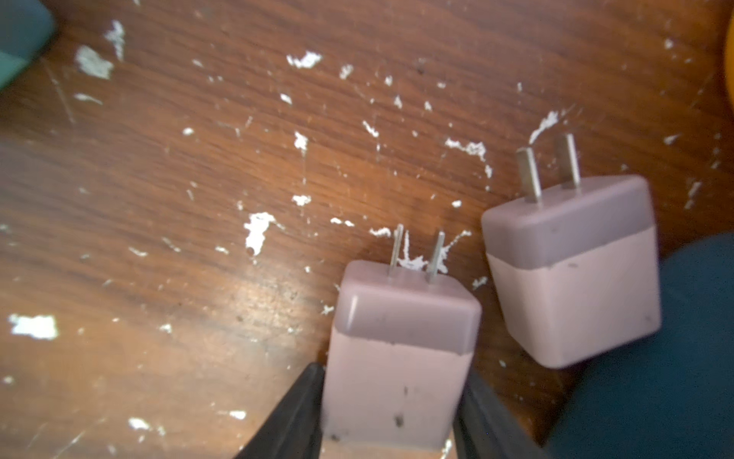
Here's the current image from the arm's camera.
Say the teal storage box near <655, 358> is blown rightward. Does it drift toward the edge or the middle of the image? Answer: the edge
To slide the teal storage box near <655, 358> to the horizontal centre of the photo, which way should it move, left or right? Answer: left
